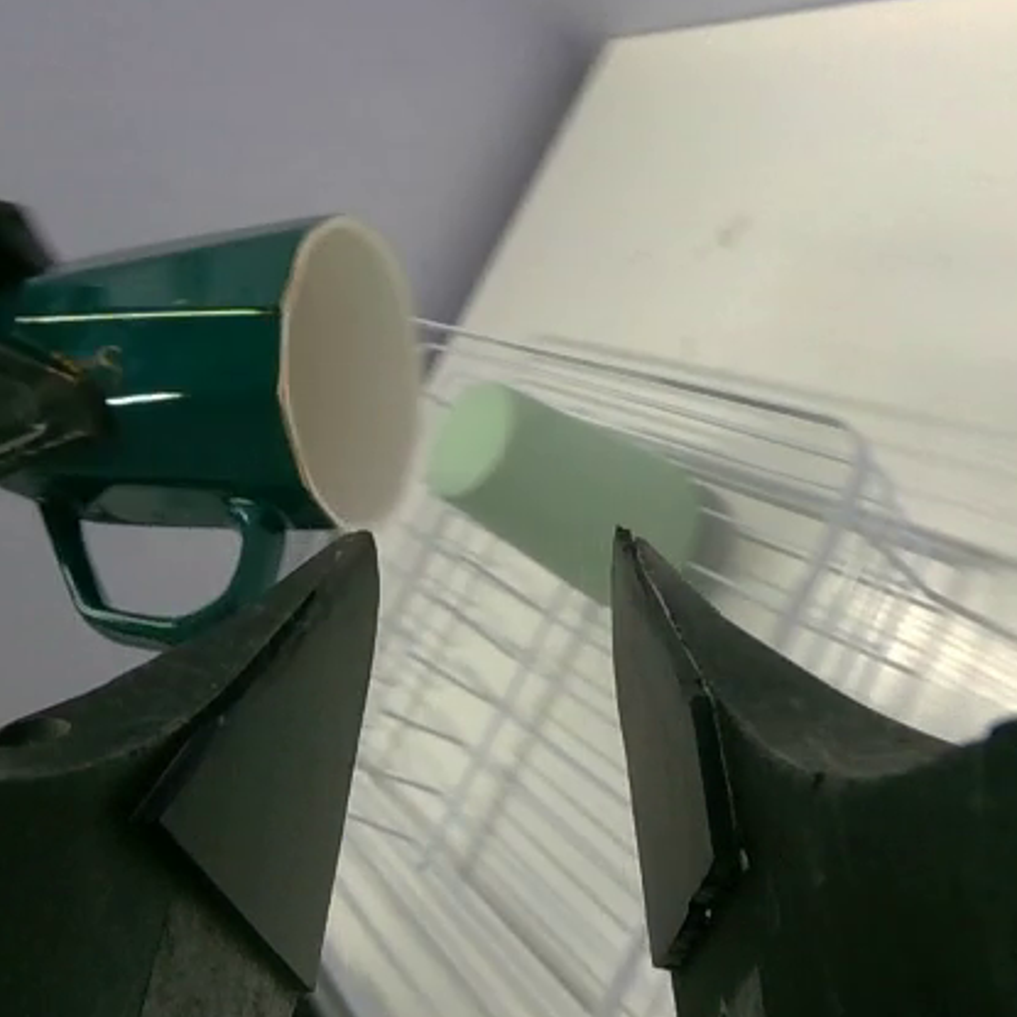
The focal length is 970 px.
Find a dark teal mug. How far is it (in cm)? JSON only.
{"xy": [251, 356], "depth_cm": 22.3}
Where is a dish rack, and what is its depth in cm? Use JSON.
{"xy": [486, 910], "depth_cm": 52.7}
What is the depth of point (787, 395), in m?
0.530
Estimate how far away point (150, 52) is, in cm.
66.6
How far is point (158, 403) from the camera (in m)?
0.231
